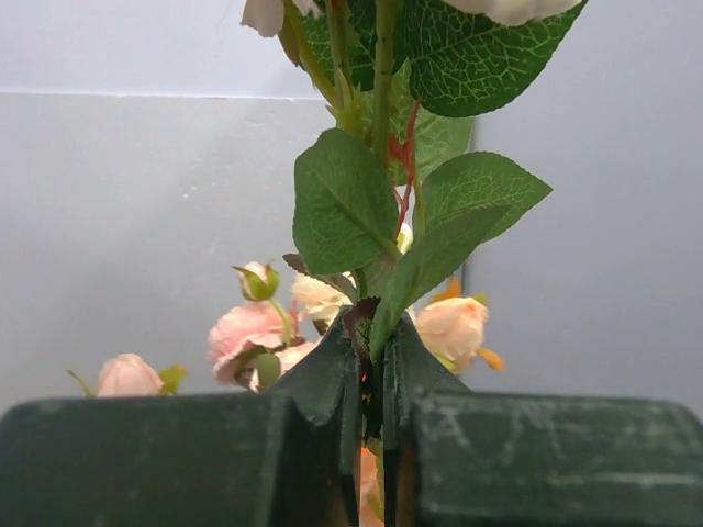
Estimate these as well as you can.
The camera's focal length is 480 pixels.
Checking point (248, 222) against point (701, 27), the one with less depth is point (701, 27).
Of point (224, 161) and point (476, 223), the one farther from the camera is point (224, 161).
Measured from the camera, point (497, 204) is one hundred fourteen millimetres away.
Along the camera's viewing axis, point (176, 302) is six hundred sixty-two millimetres out.
